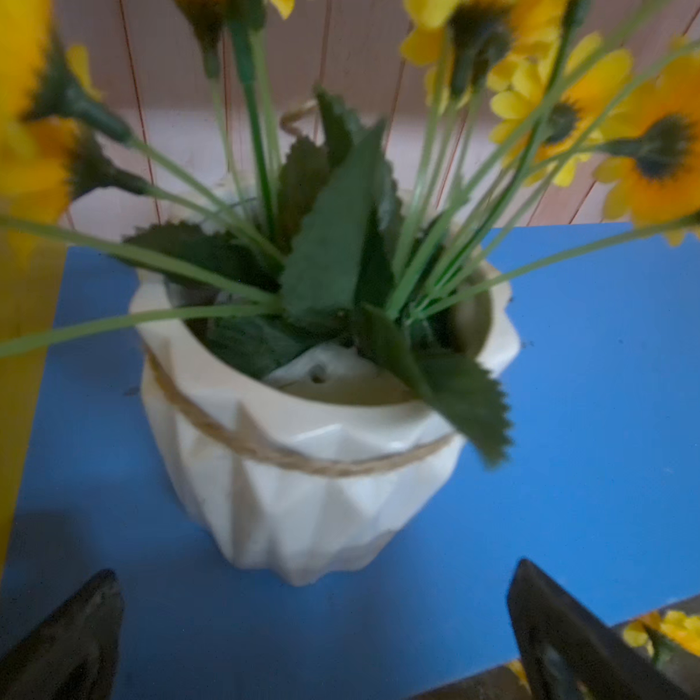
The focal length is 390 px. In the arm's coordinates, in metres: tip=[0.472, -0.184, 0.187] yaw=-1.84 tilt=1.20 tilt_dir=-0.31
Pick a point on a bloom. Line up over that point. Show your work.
Bloom: pixel (696, 132)
Going straight down, the gripper lands at: (305, 606)
Offset right in the image: about 0.075 m
Offset up in the image: about 0.065 m
Image right, in the arm's axes = (cos(yaw), sin(yaw)) = (cos(-1.84), sin(-1.84)) = (-0.266, -0.964)
Image up, in the arm's axes = (-sin(yaw), cos(yaw)) = (0.964, -0.266)
Move = offset right * image right + offset up * image up = 0.075 * (-0.266, -0.964) + 0.065 * (0.964, -0.266) = (0.043, -0.090) m
Target = tip + move = (0.472, -0.184) + (0.043, -0.090) = (0.515, -0.274) m
Distance to move = sqrt(0.043^2 + (-0.090)^2) = 0.100 m
Lined up before moving (within 0.02 m)? 0.100 >= 0.02, so no
